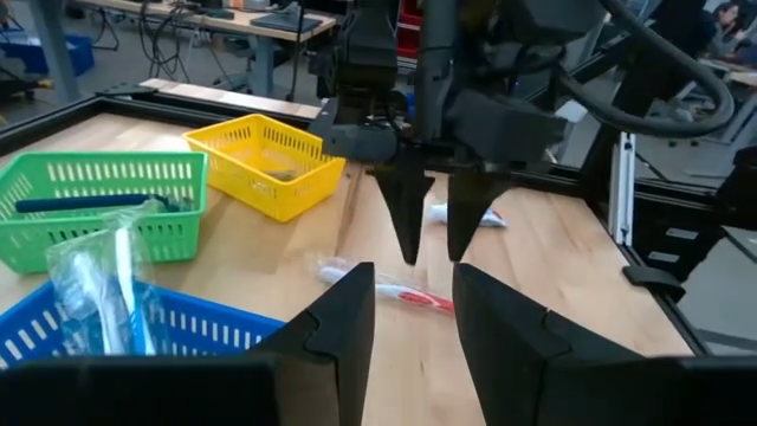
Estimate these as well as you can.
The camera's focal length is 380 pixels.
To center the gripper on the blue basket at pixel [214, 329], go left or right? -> left
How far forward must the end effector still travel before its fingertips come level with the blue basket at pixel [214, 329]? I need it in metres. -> 0.097
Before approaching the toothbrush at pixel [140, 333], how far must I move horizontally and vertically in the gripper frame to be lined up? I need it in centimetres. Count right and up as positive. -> [-14.3, -7.6]
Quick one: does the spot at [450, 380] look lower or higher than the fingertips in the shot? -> lower
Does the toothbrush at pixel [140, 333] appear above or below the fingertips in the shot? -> below
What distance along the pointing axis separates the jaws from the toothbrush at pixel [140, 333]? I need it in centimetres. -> 7.7
